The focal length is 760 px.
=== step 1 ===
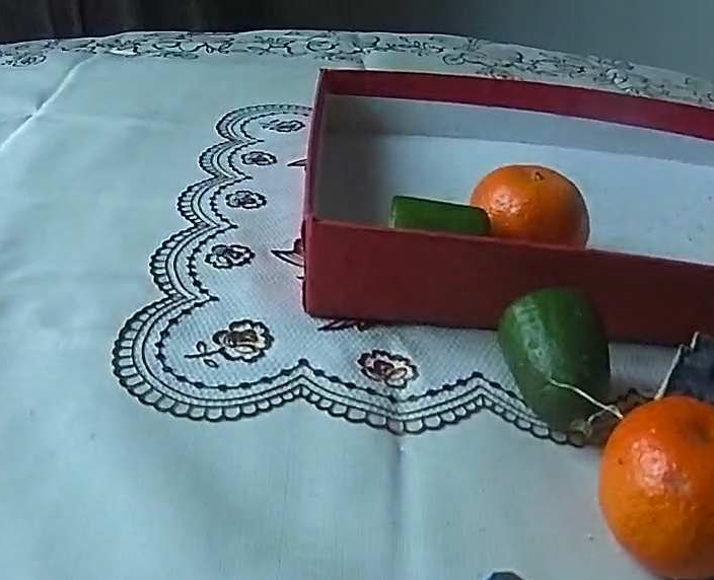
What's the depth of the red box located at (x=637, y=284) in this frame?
232 mm.
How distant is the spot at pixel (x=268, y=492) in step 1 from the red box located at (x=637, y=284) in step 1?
134 mm.
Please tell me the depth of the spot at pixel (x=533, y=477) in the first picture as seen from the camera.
191 mm.
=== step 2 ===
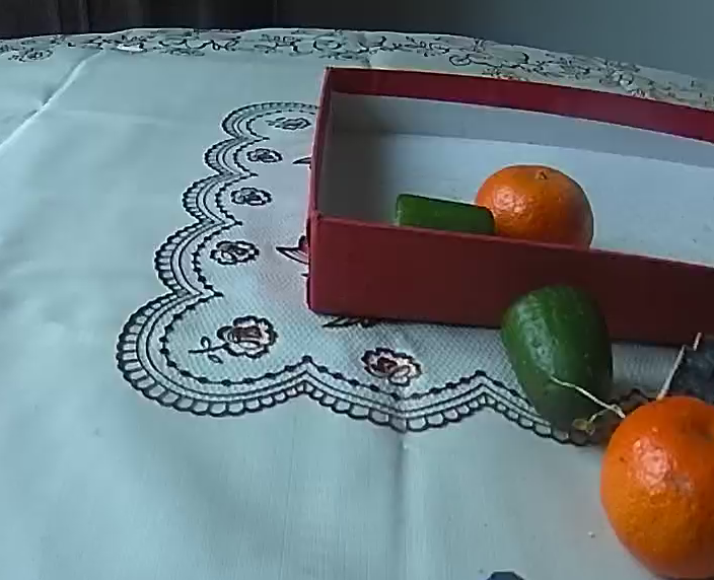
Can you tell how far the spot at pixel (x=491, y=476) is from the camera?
189 mm.
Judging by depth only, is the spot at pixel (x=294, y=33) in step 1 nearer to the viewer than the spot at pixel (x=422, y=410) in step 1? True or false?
False.
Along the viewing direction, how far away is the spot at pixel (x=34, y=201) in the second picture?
310 mm.
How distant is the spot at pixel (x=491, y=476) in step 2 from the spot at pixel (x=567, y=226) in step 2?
105 mm.
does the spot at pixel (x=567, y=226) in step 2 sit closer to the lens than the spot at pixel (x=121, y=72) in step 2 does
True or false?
True.
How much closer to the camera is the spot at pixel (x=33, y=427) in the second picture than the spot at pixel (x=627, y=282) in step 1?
43 mm.
